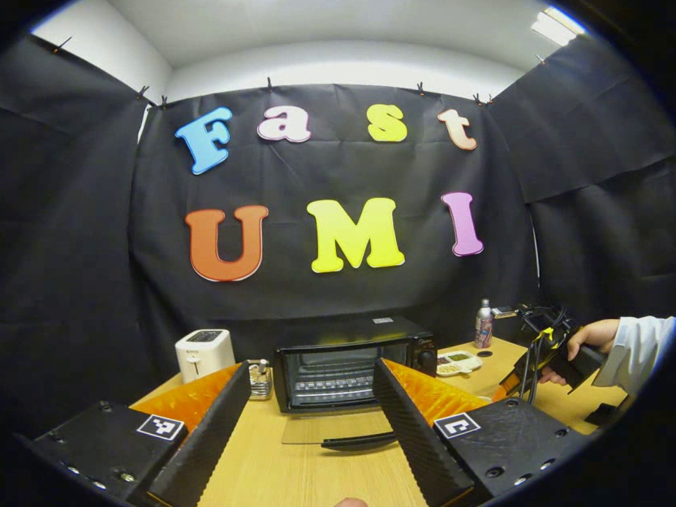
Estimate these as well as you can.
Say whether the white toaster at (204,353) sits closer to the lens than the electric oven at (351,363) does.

Yes.

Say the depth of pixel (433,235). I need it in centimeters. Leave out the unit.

95

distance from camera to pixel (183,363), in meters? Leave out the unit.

0.52

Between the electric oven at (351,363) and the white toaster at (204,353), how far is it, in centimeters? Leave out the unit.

38

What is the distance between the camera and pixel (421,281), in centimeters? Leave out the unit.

92

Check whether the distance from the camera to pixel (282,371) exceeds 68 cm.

No.

